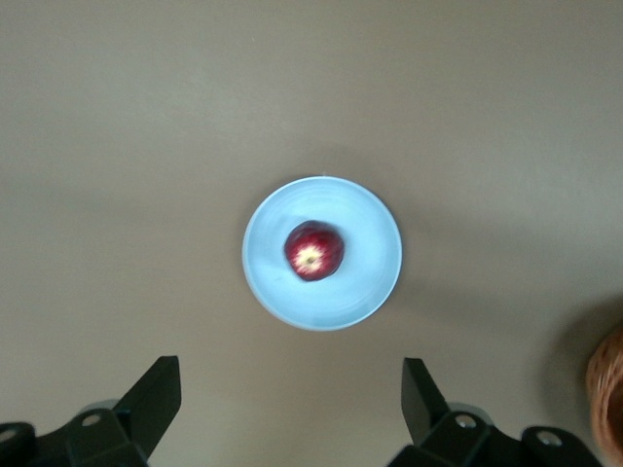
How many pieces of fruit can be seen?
One
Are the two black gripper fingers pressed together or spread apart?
Spread apart
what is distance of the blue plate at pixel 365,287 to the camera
49.3 cm
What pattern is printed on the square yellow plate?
The plate is round and plain light blue, not square, yellow or patterned.
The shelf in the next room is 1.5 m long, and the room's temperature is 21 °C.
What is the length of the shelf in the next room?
1.5 m
